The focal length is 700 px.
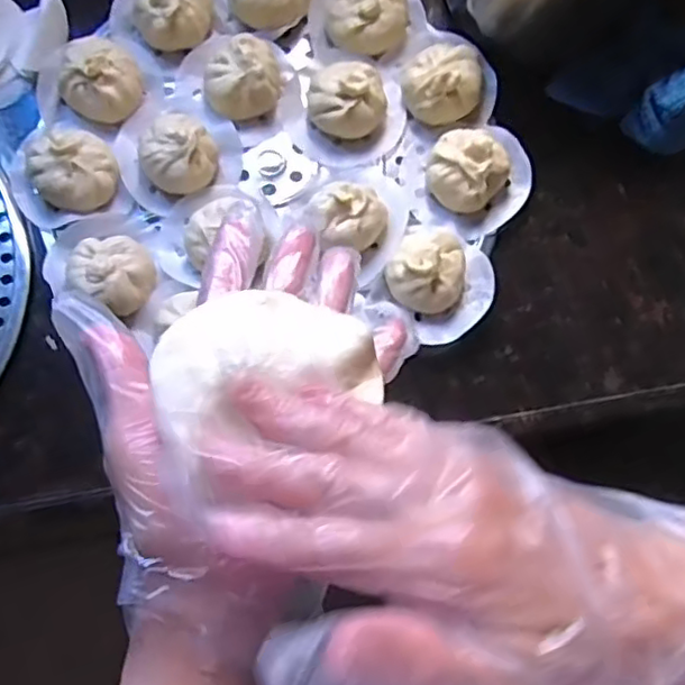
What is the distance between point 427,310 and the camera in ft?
1.636

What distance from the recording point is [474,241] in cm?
53.3

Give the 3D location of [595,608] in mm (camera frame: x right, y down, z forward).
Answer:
(72, 75, 199)

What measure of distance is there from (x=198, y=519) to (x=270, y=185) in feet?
1.159

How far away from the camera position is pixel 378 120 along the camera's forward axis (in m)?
0.542

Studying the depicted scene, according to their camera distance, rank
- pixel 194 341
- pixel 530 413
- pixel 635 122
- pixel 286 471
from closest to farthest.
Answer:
pixel 286 471 < pixel 194 341 < pixel 530 413 < pixel 635 122

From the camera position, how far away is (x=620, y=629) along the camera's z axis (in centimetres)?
19.9

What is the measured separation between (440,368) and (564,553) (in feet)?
0.993

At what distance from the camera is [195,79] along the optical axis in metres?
0.553

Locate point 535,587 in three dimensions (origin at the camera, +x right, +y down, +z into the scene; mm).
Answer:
(54, 69, 197)

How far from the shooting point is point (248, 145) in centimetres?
54.4

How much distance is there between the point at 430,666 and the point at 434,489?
0.050m

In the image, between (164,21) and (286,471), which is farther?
(164,21)

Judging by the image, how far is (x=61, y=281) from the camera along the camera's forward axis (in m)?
0.477

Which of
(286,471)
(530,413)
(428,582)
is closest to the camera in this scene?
(428,582)

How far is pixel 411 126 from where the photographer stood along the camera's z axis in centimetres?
55.5

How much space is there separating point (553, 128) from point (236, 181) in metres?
0.251

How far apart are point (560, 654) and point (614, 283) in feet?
1.288

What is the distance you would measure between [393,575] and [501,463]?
0.053 metres

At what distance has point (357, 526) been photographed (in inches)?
8.27

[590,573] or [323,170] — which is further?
[323,170]

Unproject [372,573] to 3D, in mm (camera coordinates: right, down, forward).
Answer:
(9, 68, 202)

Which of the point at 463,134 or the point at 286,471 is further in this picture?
the point at 463,134
